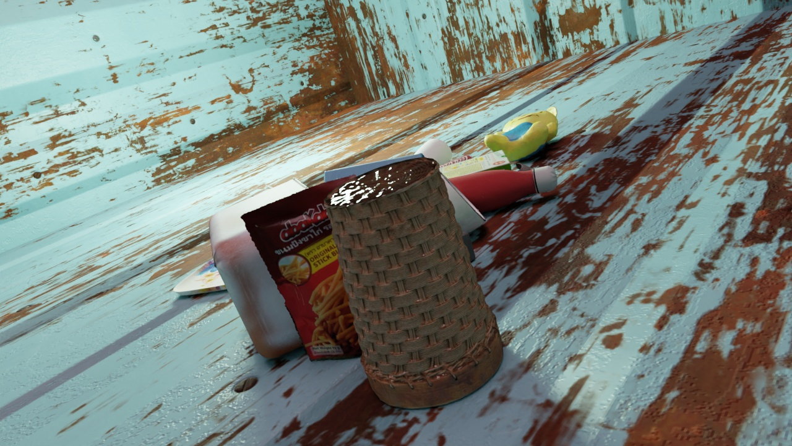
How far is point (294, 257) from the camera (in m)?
0.637
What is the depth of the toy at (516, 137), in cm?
130.8
